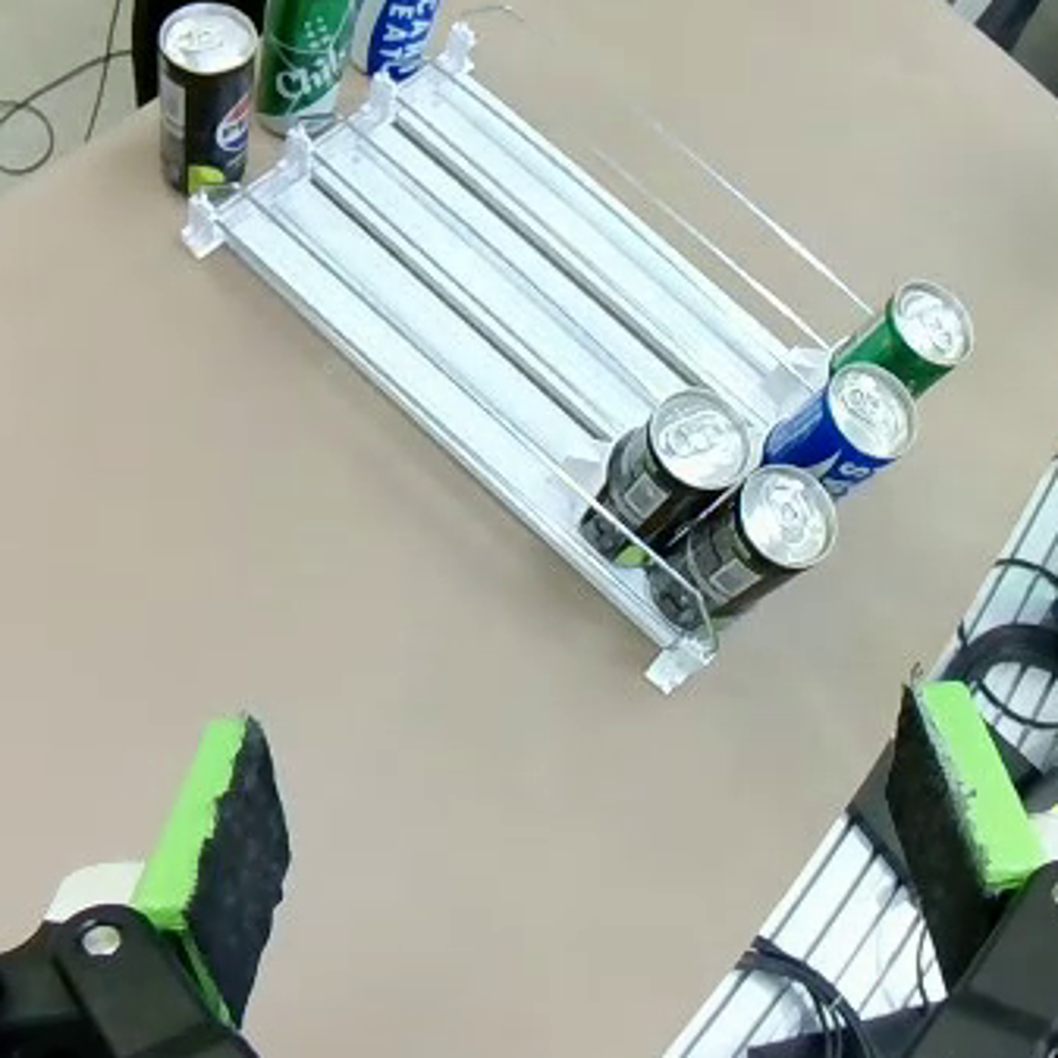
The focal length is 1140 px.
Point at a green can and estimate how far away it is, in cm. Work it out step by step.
Location: (921, 337)
Endpoints: (877, 318), (937, 378)
Span in the image = sqrt((937 - 877)^2 + (378 - 318)^2) = 85 px
Physical span ≈ 4.5 cm
Depth = focal length * physical span / span in the image = 1140 * 4.5 / 85 = 60.4 cm
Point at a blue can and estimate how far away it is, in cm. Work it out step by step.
Location: (858, 422)
Endpoints: (815, 402), (877, 468)
Span in the image = sqrt((877 - 815)^2 + (468 - 402)^2) = 91 px
Physical span ≈ 4.5 cm
Depth = focal length * physical span / span in the image = 1140 * 4.5 / 91 = 56.4 cm
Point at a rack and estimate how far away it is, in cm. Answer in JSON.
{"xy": [510, 302], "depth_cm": 67.5}
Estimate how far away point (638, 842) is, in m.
0.56
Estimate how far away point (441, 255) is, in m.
0.68
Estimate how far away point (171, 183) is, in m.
0.65
